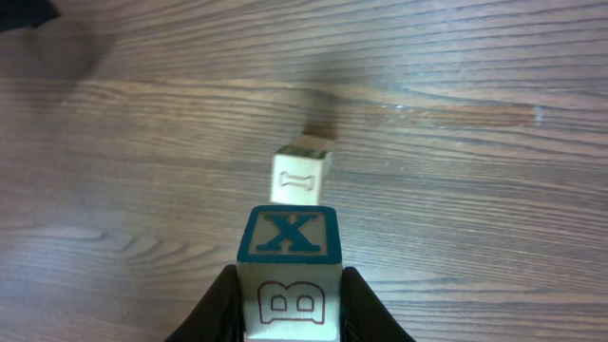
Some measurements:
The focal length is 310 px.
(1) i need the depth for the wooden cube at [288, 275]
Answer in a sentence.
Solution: The estimated depth of the wooden cube at [288, 275] from the camera is 8.2 cm.
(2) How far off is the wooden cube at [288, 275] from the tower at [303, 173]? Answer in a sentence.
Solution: Taking depth into account, the tower at [303, 173] and the wooden cube at [288, 275] are 10.3 cm apart.
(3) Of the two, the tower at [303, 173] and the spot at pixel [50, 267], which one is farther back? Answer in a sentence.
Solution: Of the tower at [303, 173] and the spot at pixel [50, 267], the camera is farther from the spot at pixel [50, 267].
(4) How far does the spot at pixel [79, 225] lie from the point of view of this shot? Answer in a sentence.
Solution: The estimated depth of the spot at pixel [79, 225] from the camera is 34.1 cm.
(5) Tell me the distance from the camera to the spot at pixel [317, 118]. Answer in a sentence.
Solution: From the viewpoint of this photo, the spot at pixel [317, 118] is 26.2 cm away.
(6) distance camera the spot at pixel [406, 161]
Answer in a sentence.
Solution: In this image, the depth of the spot at pixel [406, 161] is roughly 25.7 cm.
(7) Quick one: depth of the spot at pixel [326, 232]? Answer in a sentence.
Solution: Measured from the camera, the spot at pixel [326, 232] is 9.3 cm away.
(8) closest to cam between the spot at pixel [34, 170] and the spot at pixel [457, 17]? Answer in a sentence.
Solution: Of the spot at pixel [34, 170] and the spot at pixel [457, 17], nearest the camera position is the spot at pixel [457, 17].
